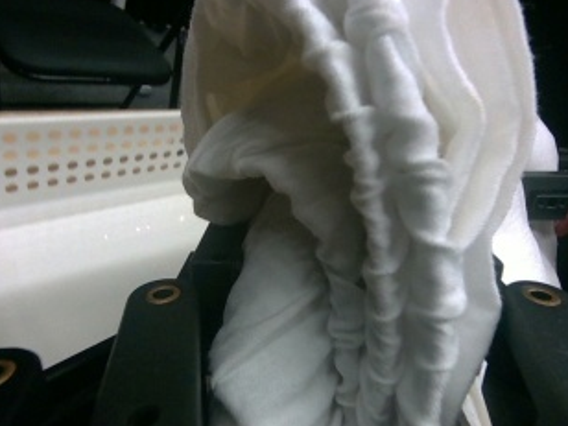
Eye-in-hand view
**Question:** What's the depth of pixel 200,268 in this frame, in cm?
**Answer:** Somewhere near 8.0 centimetres.

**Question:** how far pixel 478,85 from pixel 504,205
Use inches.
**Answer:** I'd say 0.8 inches.

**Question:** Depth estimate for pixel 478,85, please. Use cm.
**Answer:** About 6.3 centimetres.

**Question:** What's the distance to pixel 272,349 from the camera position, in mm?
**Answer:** About 68 millimetres.

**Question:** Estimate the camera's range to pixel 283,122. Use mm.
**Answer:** That's 74 millimetres.

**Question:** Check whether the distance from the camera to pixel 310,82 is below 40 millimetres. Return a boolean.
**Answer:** False

